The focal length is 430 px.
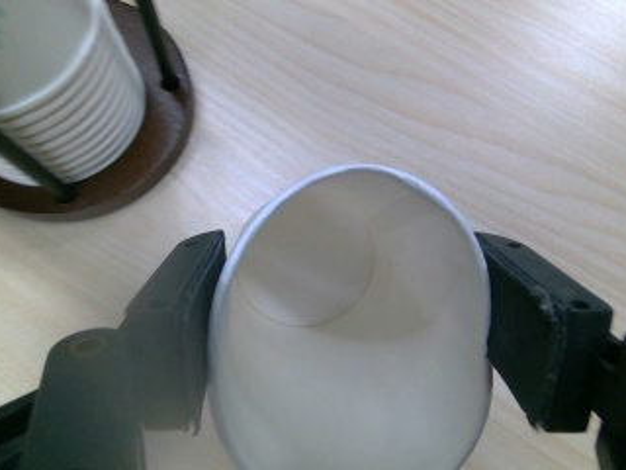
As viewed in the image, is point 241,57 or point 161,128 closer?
point 161,128

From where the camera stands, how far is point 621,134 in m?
0.209

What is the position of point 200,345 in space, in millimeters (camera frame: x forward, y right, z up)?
(73, -20, -19)

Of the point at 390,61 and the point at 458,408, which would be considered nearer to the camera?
the point at 458,408

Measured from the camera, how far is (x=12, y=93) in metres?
0.119

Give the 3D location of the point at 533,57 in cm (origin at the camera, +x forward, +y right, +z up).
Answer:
(21.7, 11.2, 9.0)

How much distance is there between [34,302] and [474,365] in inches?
6.50

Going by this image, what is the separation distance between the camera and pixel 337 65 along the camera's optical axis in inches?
8.13

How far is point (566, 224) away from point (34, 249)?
23.2 centimetres

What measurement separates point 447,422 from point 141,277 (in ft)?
0.432

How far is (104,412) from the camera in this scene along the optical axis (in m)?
0.051

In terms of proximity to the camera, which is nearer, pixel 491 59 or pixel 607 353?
pixel 607 353

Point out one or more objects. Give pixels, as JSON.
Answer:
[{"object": "single white paper cup", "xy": [333, 390]}]

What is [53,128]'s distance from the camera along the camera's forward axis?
0.137m

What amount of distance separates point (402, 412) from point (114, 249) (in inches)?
5.28

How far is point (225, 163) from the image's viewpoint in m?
0.189

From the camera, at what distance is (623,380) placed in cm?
6.2

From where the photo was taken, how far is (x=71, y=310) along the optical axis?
168mm
